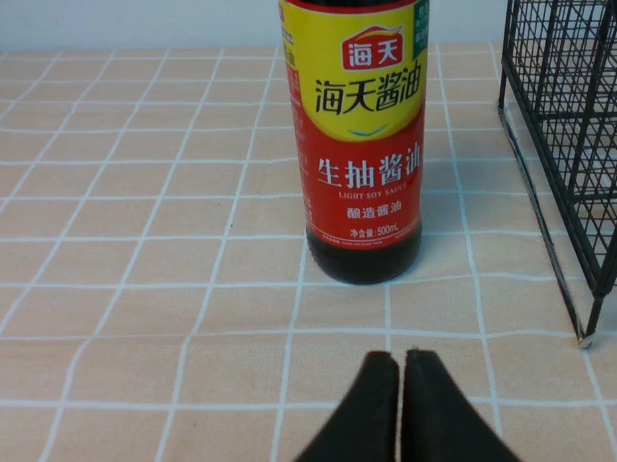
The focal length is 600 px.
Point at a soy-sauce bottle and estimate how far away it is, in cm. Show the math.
Location: (362, 142)
Endpoints: (297, 142), (423, 142)
Span in the image = 423 − 297 = 126 px
Actual span ≈ 5.9 cm
Distance from the camera = focal length × actual span ÷ span in the image = 600 × 5.9 ÷ 126 = 28.1 cm
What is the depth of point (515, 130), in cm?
43.8
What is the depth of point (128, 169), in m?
0.402
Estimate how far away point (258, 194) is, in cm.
38.4
